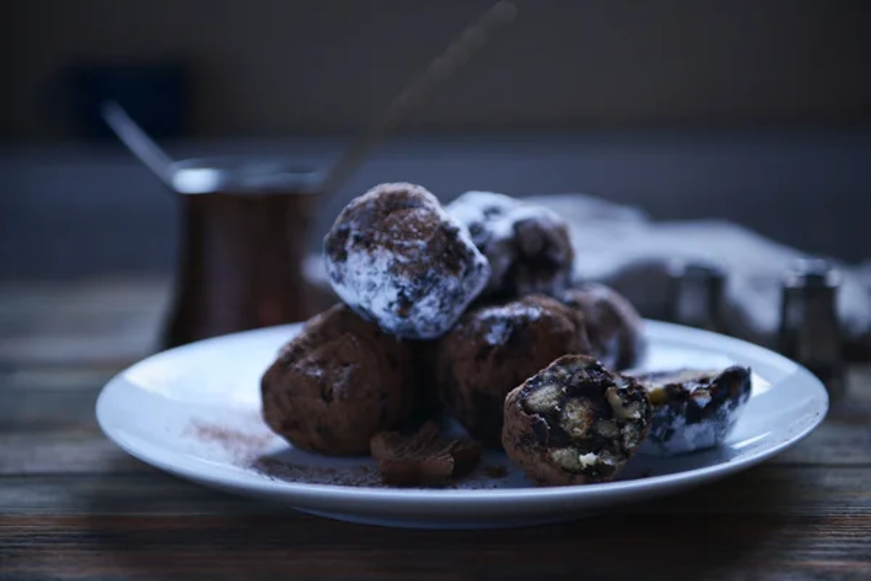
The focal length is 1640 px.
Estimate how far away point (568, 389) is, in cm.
42.1
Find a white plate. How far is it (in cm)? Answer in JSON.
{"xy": [254, 461], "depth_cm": 46.0}
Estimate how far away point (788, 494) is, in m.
0.441
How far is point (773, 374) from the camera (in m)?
0.501
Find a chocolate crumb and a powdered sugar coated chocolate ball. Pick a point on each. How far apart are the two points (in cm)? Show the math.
Chocolate crumb: at (423, 456), depth ≈ 43.7 cm
Powdered sugar coated chocolate ball: at (404, 262), depth ≈ 45.3 cm
Gap across the image ≈ 5.2 cm
Depth gap = 45.3 - 43.7 = 1.6 cm
Distance = sqrt(gap across the image^2 + depth gap^2) = sqrt(5.2^2 + 1.6^2) = 5.4 cm
